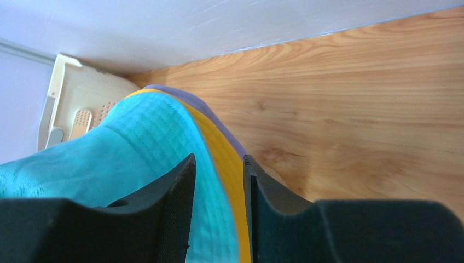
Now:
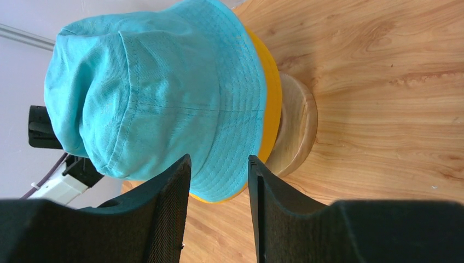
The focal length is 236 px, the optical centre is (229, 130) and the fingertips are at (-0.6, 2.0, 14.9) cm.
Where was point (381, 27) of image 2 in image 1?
[386, 166]
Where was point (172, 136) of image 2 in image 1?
out of view
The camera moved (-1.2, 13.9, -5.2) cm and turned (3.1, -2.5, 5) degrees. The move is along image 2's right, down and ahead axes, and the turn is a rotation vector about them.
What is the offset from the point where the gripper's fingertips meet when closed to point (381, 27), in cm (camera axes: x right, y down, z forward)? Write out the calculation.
Same point in image 1: (386, 166)
Lens distortion: small
Corrected for the turn = (386, 166) rotated by (-3.1, 2.5, -5) degrees = (406, 166)
Disparity in y = 166 - 27 = 139 px
Pixels from centre = 166 - 130 = 36 px
Depth = (focal length × move down - pixels from centre × move ahead) / disparity = (236 × 13.9 - 36 × (-5.2)) / 139 = (3280.4 - (-187.2)) / 139 = 3467.6 / 139 = 24.9 cm
Right of the camera ≈ 16.2 cm
Down from the camera ≈ -11.0 cm
Offset = (right, down, depth) - fingertips = (16.2, -11.0, 24.9) - (-0.6, 2.0, 14.9) = (16.8, -13.0, 10.0) cm
If I closed now, would that point be between the fingertips? no
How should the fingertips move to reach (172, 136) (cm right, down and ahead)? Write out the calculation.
Same point in image 1: out of view, so can't triangulate
Estimated depth ≈ 19.5 cm
Right of the camera = (x - centre x) × depth / focal length = (172 - 229) × 19.5 / 236 = -4.7 cm
Down from the camera = (y - centre y) × depth / focal length = (136 - 130) × 19.5 / 236 = 0.5 cm
Offset = (right, down, depth) - fingertips = (-4.7, 0.5, 19.5) - (-0.6, 2.0, 14.9) = (-4.1, -1.5, 4.6) cm
If I closed now, would that point be between the fingertips? no
